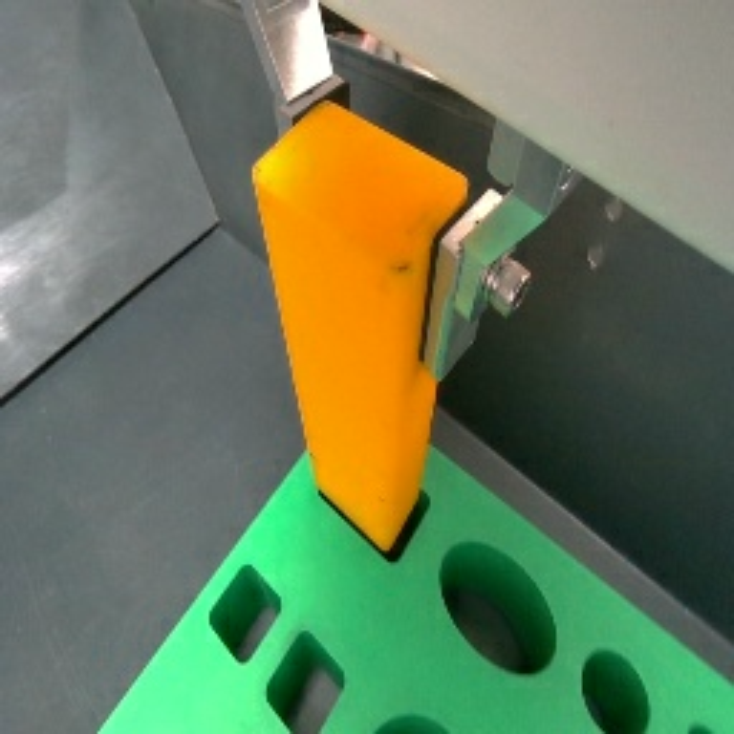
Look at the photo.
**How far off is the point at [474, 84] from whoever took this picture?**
7.3 cm from the camera.

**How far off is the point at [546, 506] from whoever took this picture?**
28.0 cm from the camera.

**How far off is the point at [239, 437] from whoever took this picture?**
31.8 cm from the camera.

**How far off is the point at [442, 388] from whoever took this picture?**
31.6 cm from the camera.

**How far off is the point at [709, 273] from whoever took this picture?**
19.7 cm from the camera.

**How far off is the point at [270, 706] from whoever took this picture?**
20.1 cm from the camera.

